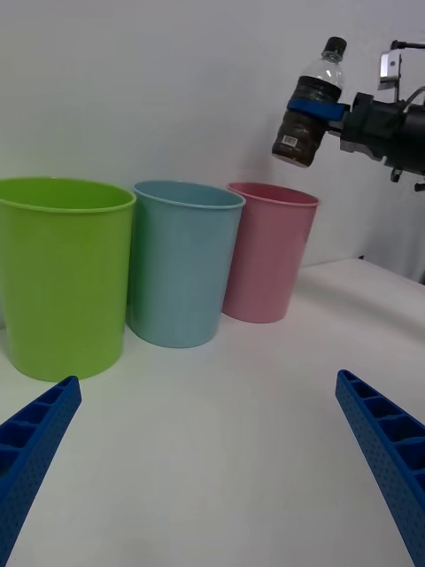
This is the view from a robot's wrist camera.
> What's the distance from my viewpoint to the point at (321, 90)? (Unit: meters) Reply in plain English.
The point at (321, 90) sits 0.468 meters from the camera.
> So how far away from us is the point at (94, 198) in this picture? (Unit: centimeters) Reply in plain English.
The distance between the lens and the point at (94, 198) is 46.9 centimeters.
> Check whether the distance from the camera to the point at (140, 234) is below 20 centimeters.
No
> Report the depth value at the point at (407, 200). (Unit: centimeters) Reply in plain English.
The point at (407, 200) has a depth from the camera of 111.3 centimeters.
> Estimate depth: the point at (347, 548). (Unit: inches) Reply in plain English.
Relative to the camera, the point at (347, 548) sits at a depth of 11.2 inches.
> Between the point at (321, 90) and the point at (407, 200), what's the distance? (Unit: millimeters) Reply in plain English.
The vector from the point at (321, 90) to the point at (407, 200) has a length of 806 millimeters.
